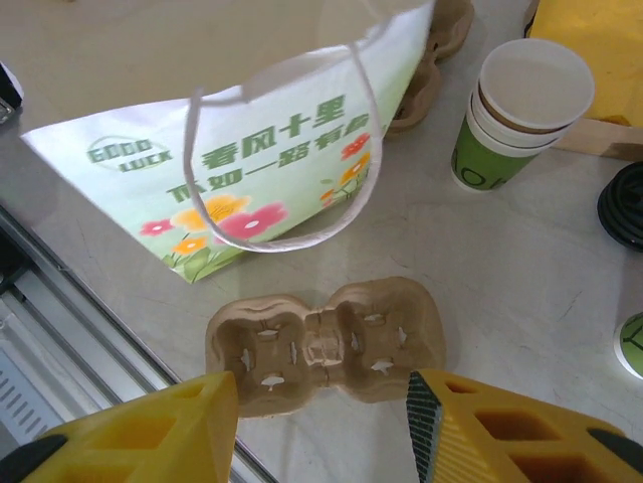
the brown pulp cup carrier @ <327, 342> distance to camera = 35.0 cm
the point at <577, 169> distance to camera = 44.2 cm
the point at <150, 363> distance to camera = 39.4 cm
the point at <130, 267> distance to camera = 42.9 cm
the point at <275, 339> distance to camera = 39.5 cm
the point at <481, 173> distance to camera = 39.1 cm
